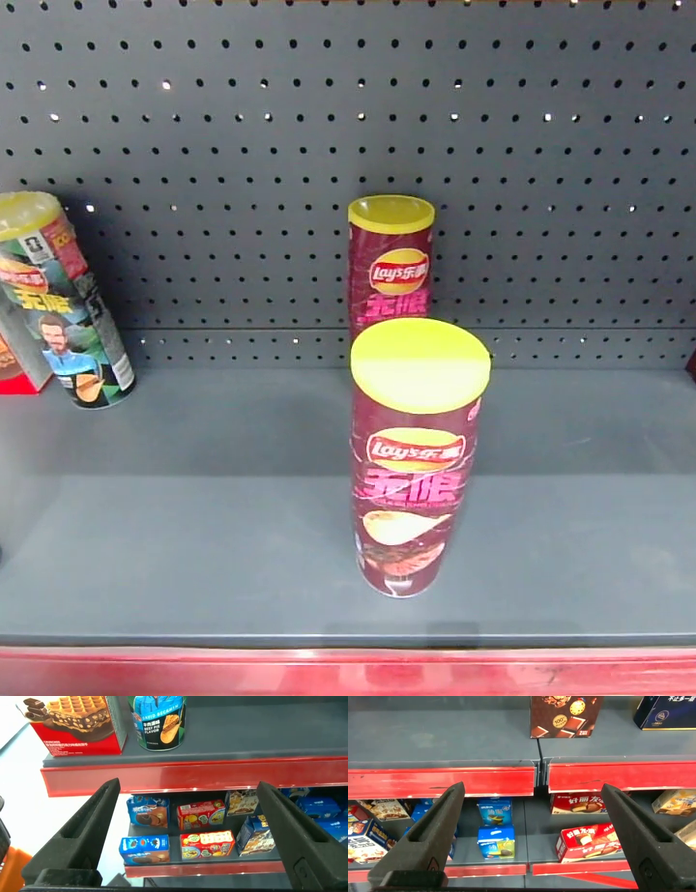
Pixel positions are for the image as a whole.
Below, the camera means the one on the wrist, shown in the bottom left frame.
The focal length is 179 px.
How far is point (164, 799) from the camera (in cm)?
58.4
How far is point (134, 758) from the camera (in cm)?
23.3
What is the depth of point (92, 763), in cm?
23.4
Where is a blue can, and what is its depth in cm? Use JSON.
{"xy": [159, 723], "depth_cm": 21.4}
